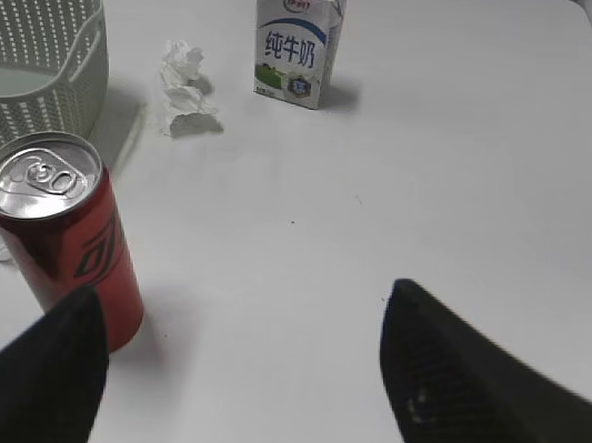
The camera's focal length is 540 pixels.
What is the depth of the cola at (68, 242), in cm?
25.8
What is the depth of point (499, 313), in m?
0.36
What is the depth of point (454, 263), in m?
0.39
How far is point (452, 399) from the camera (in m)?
0.09
